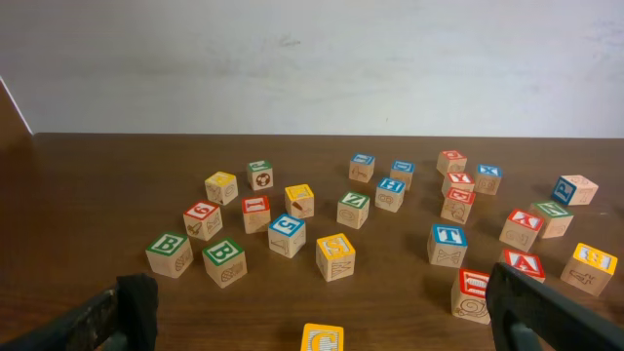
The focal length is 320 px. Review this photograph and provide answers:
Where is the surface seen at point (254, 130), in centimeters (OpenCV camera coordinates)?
(-11.2, -8.9, 61.6)

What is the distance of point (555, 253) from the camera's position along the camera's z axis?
0.35 m

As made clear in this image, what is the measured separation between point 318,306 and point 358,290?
43 millimetres

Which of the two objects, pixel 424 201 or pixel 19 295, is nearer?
pixel 19 295

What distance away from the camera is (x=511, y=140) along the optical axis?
0.61m

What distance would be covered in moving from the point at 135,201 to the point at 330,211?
10.36 inches

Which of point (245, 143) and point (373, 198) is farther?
point (245, 143)

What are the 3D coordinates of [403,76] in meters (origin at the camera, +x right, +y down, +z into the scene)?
(0.162, -0.178, 0.564)

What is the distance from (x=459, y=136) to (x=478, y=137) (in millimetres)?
35

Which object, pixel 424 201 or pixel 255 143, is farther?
pixel 255 143

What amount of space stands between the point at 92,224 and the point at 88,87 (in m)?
0.33

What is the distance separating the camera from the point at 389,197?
40.1 centimetres

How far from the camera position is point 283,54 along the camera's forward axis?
544 mm

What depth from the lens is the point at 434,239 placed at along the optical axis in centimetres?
32.2

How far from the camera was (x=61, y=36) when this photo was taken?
531 mm

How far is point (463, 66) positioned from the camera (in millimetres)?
555

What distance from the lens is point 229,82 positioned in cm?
56.9

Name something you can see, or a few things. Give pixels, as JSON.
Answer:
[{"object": "yellow cube", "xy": [324, 338]}]
